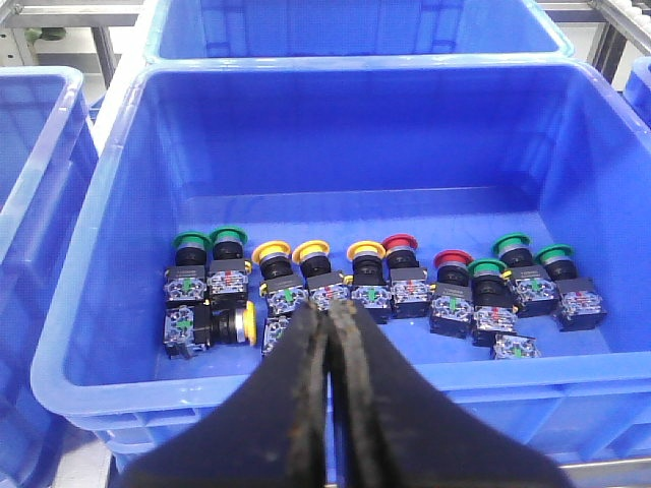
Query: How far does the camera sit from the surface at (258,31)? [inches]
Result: 28.7 inches
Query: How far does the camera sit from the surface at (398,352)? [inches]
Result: 3.5 inches
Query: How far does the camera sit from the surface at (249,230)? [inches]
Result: 20.8 inches
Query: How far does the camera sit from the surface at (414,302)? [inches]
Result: 17.6 inches
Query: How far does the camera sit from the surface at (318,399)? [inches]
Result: 3.2 inches
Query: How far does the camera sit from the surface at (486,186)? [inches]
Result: 23.1 inches
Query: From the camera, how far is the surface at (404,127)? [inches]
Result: 20.2 inches
